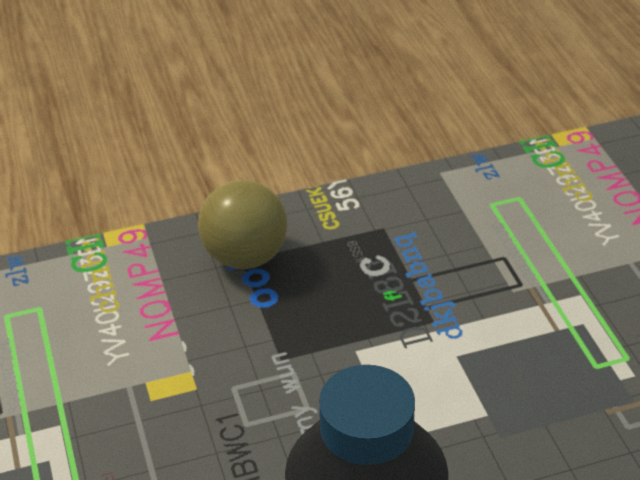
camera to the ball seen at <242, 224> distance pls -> 58.2 centimetres
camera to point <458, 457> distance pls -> 52.5 centimetres
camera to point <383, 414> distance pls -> 38.8 centimetres
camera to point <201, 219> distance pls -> 59.4 centimetres
